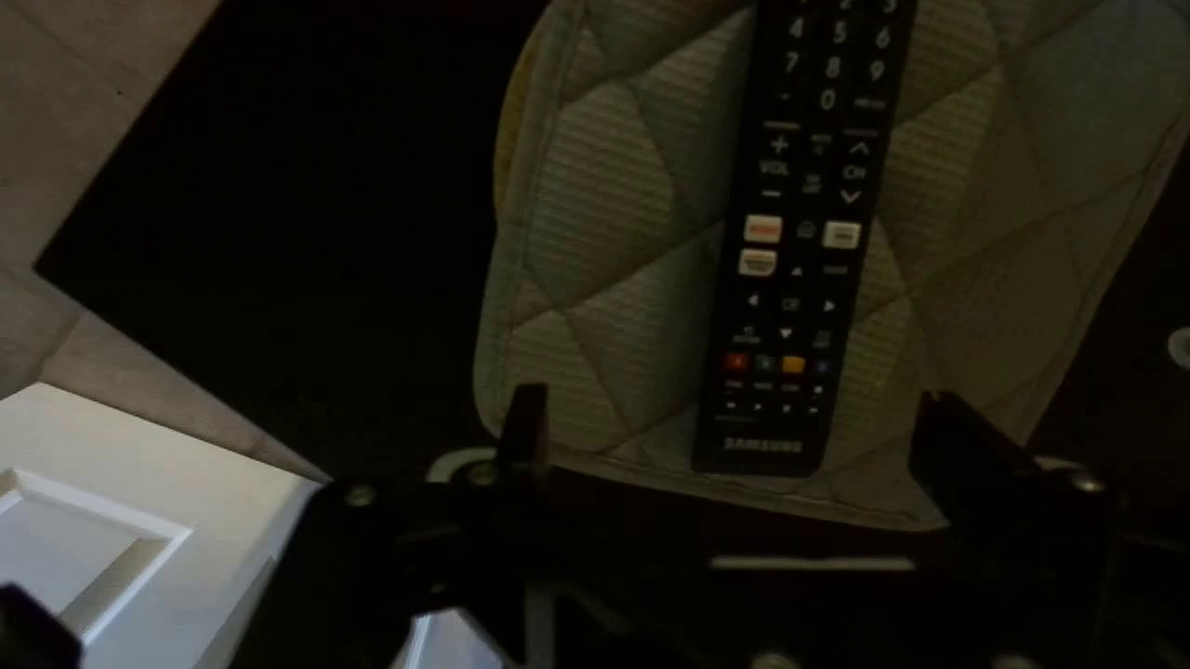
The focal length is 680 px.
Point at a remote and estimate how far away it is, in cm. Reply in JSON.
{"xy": [832, 43], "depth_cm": 18.5}
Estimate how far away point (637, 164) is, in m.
0.212
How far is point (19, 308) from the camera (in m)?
0.952
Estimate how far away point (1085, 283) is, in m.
0.235
